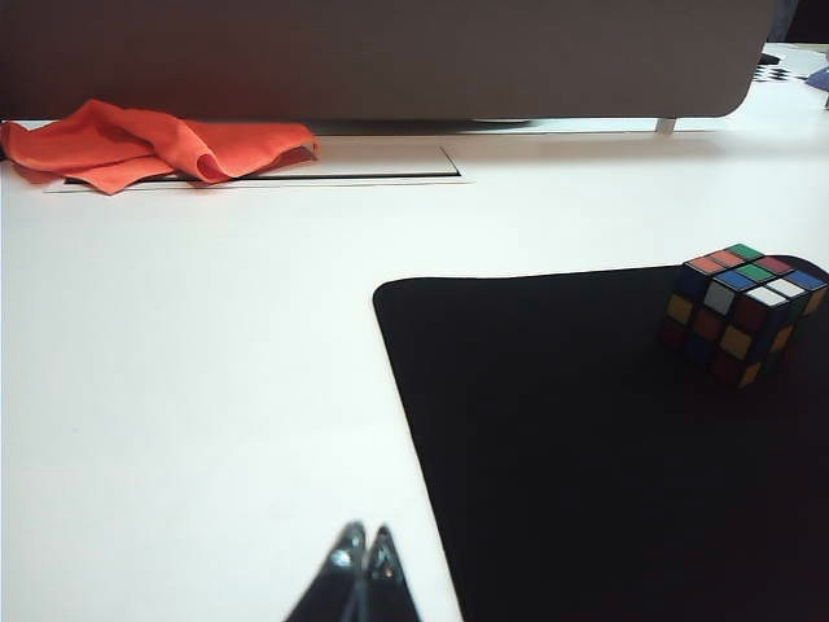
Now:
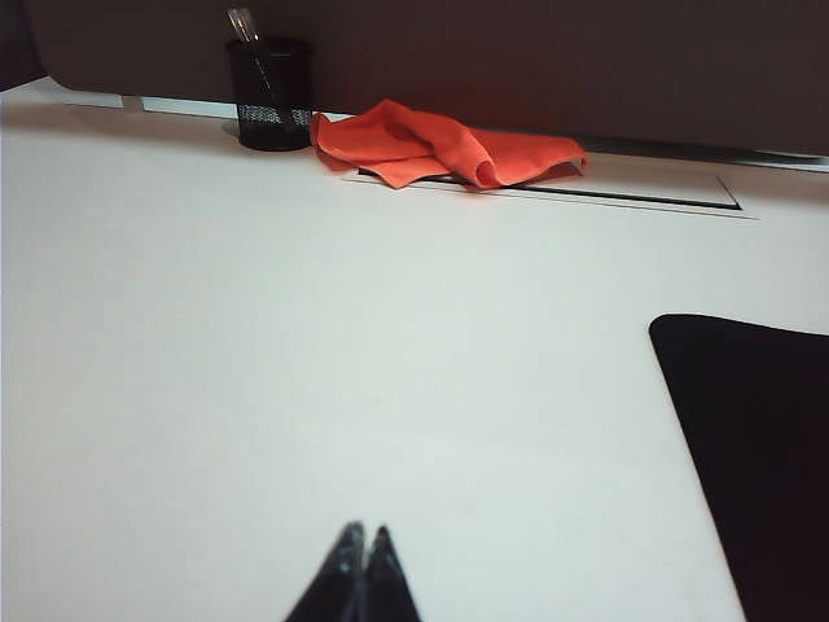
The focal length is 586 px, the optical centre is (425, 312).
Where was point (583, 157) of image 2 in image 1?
[314, 141]
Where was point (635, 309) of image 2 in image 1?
[361, 281]
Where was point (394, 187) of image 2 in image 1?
[108, 193]
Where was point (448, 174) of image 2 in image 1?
[172, 172]
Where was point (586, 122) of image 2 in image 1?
[313, 106]
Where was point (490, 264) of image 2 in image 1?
[216, 261]
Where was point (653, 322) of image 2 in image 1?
[376, 290]
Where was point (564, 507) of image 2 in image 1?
[280, 487]
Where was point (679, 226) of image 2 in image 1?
[405, 197]
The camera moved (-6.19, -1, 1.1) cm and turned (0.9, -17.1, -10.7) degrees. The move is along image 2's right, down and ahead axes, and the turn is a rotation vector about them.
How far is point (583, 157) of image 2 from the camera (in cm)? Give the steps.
Match in image 1: (314, 141)
Lens distortion: small
With the camera's turn undone = (314, 141) rotated by (-0.9, 17.1, 10.7) degrees = (522, 150)
Disparity in x = 522 - 583 = -61 px
Pixels from centre = 522 - 425 = 97 px
Depth = (focal length * move right - pixels from centre * move ahead) / disparity = (586 * (-6.19) - 97 * 1.1) / (-61) = (-3627.34 - 106.7) / (-61) = -3734.04 / (-61) = 61.2 cm
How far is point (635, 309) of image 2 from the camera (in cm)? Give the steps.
Match in image 1: (361, 281)
Lens distortion: small
With the camera's turn undone = (361, 281) rotated by (-0.9, 17.1, 10.7) degrees = (543, 295)
Disparity in x = 543 - 635 = -92 px
Pixels from centre = 543 - 425 = 118 px
Depth = (focal length * move right - pixels from centre * move ahead) / disparity = (586 * (-6.19) - 118 * 1.1) / (-92) = (-3627.34 - 129.8) / (-92) = -3757.14 / (-92) = 40.8 cm
